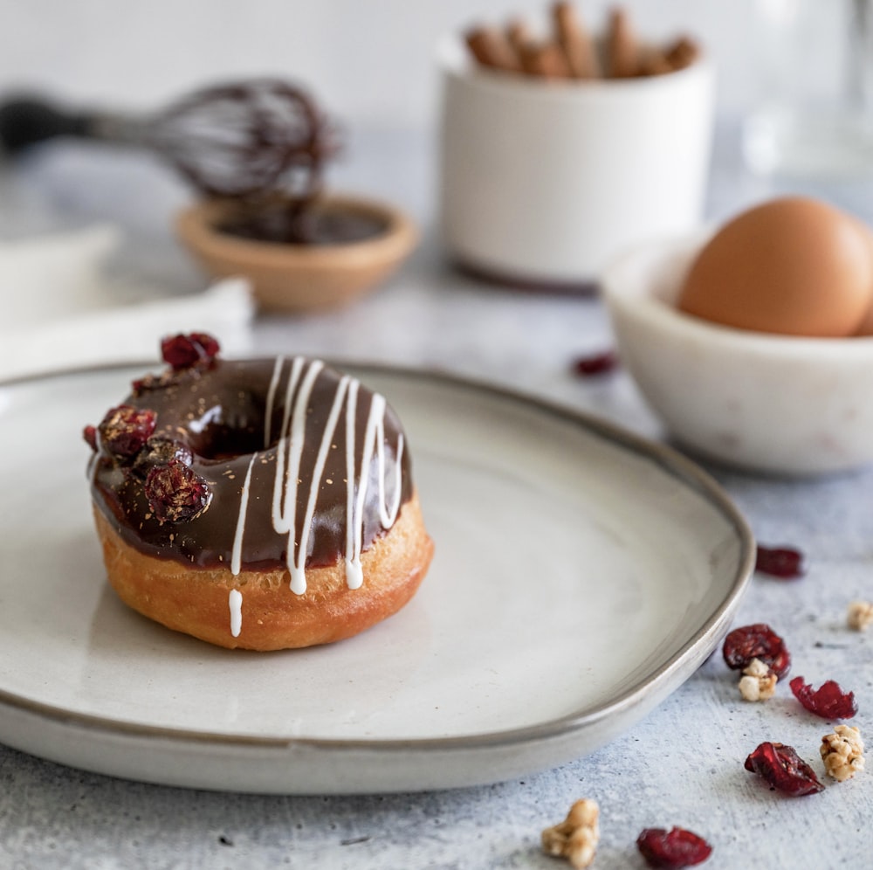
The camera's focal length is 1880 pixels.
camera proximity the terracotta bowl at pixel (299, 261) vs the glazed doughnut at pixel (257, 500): The glazed doughnut
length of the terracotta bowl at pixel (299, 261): 7 centimeters
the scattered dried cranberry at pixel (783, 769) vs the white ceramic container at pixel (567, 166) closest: The scattered dried cranberry
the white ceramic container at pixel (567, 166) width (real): 10 centimeters
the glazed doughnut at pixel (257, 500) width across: 8 centimeters
